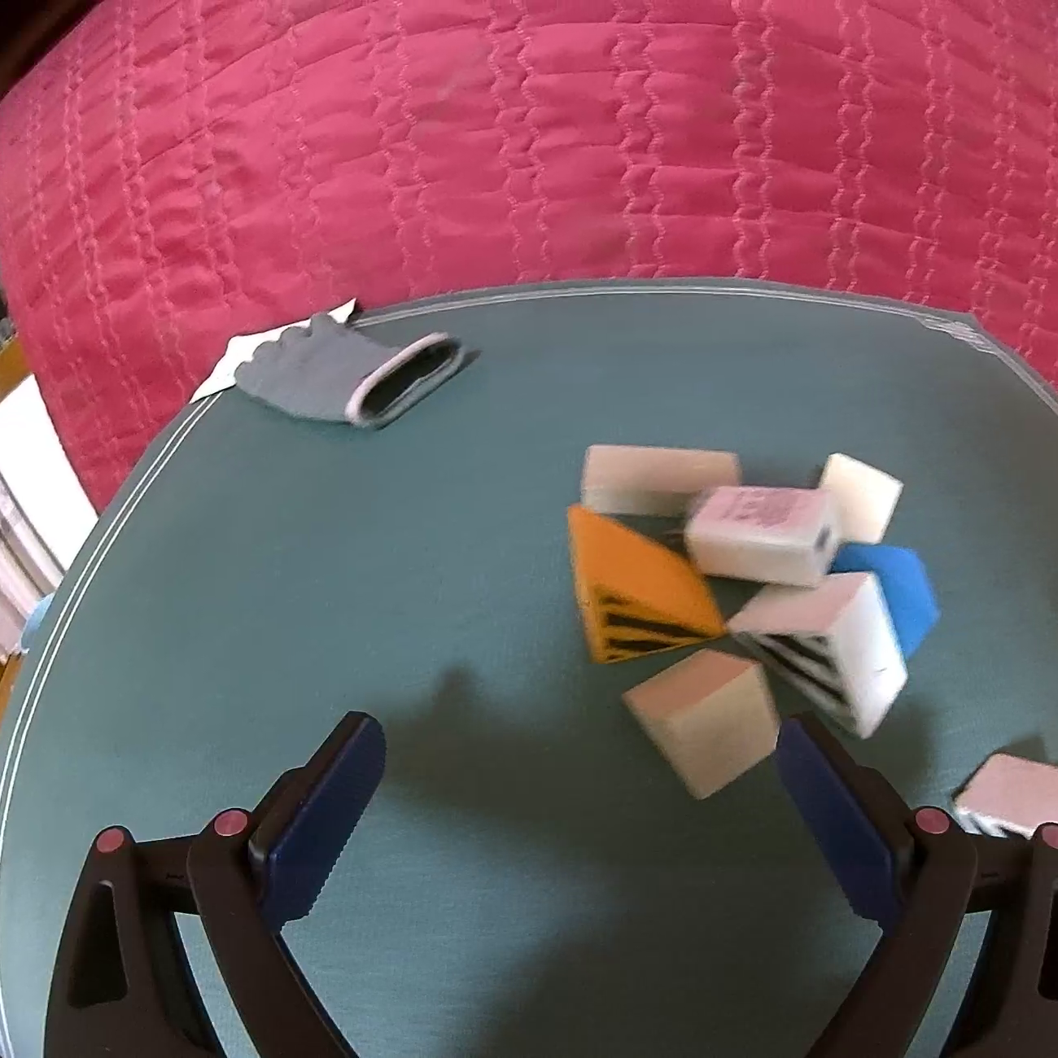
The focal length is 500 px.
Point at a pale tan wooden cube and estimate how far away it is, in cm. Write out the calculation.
Position in the image: (710, 710)
Opposite edges: (660, 749), (766, 678)
Span in pixels = √((766 - 660)² + (749 - 678)²) = 128 px
Actual span ≈ 3.3 cm
Distance = focal length × actual span / span in pixels = 500 × 3.3 / 128 = 12.9 cm
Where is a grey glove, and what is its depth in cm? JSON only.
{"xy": [325, 373], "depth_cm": 26.7}
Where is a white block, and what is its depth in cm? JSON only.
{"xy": [827, 637], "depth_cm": 12.0}
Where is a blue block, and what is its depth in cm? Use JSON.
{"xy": [899, 570], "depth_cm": 13.1}
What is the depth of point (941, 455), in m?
0.217
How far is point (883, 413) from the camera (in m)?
0.242
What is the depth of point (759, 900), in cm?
10.2
